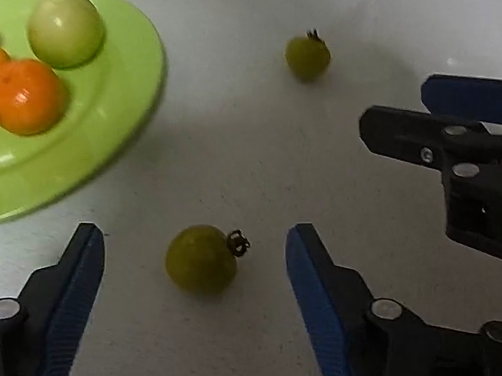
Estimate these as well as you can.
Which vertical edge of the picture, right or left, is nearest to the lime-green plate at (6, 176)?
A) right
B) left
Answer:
B
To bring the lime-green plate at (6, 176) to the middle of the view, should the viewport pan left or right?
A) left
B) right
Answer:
A
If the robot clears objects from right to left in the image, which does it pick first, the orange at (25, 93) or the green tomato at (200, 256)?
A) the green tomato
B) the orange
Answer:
A
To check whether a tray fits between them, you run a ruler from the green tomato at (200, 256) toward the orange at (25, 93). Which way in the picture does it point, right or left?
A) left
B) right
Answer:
A
